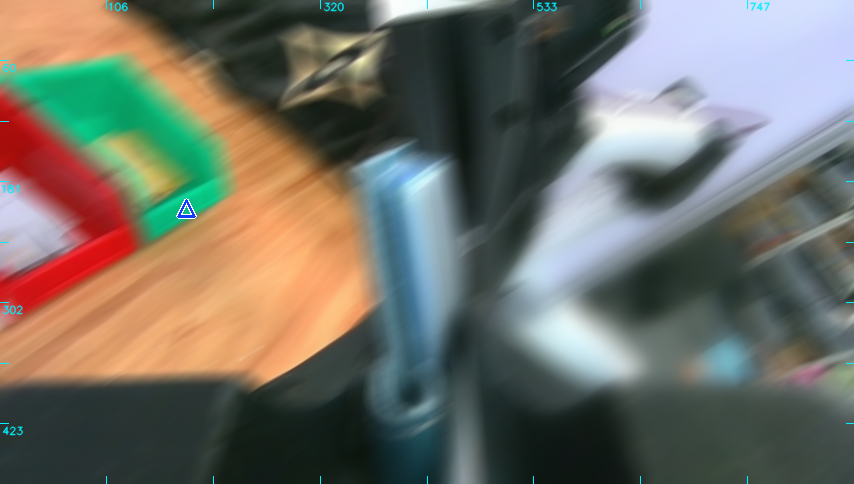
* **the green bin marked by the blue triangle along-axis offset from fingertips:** 25.2 cm
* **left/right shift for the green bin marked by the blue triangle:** left by 27.9 cm
